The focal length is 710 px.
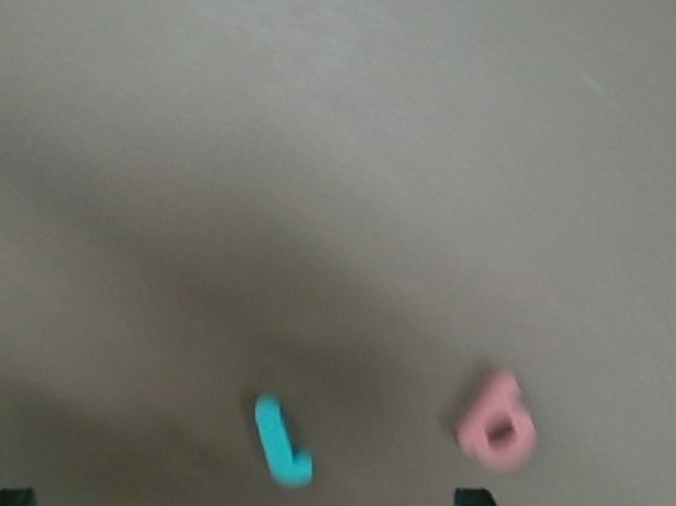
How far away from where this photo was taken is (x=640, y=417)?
11.01 inches

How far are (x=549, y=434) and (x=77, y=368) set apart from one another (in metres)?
0.18

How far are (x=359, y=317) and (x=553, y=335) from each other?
73mm

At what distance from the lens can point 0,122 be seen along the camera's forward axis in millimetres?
239

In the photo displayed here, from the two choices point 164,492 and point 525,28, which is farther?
point 164,492

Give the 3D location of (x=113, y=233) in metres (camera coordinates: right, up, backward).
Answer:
(-0.081, 0.007, -0.249)

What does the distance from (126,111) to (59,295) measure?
7.1cm

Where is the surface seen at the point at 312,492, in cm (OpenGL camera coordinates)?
(-1.0, -9.2, -27.4)

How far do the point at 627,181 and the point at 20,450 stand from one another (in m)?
0.25

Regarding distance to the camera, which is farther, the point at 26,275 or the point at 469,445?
the point at 469,445

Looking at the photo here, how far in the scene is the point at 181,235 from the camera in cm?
25.2

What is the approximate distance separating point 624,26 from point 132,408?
225 mm

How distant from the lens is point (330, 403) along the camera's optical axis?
26.8 centimetres

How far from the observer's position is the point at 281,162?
0.25 metres

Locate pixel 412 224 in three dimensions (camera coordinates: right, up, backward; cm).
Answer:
(2.7, 1.0, -25.8)

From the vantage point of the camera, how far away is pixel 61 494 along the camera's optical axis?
0.27 meters

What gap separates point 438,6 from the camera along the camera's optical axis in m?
0.24

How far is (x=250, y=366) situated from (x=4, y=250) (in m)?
0.10

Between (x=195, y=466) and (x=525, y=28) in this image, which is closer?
(x=525, y=28)

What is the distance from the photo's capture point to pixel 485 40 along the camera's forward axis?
24.8 centimetres

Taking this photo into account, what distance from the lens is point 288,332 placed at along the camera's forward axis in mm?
262
